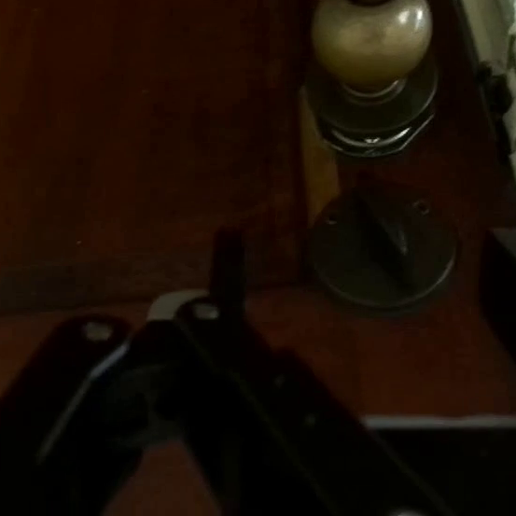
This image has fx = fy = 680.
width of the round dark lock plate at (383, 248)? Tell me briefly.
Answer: Around 63 millimetres, I'd say.
